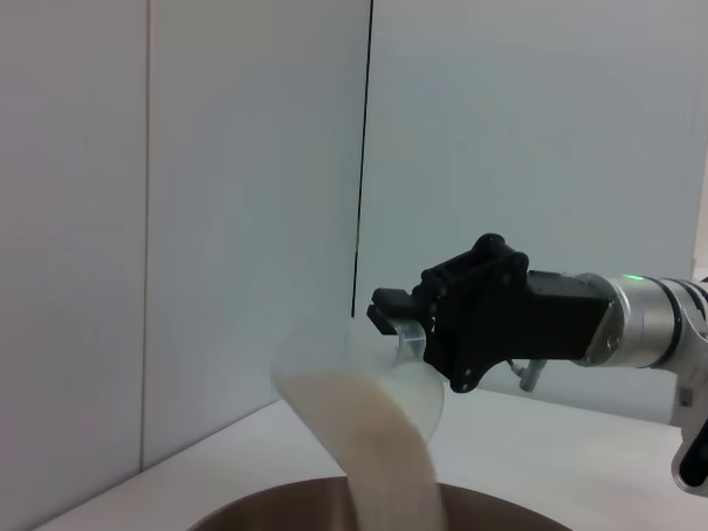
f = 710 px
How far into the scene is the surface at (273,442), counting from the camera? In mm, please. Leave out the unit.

696

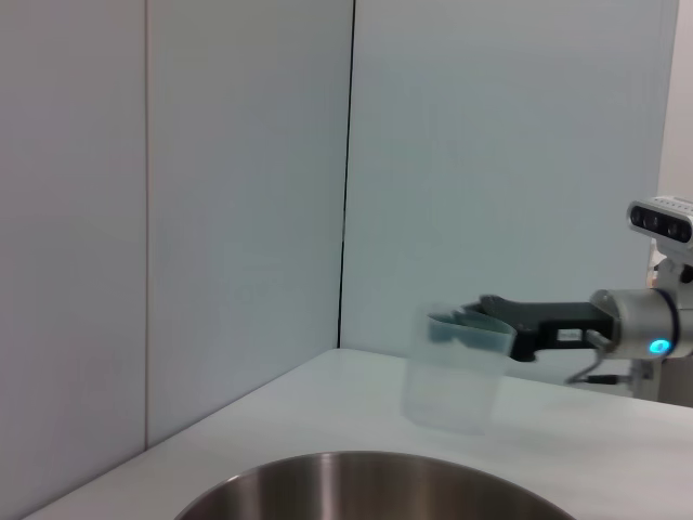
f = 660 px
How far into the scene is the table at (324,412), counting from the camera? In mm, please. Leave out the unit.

729

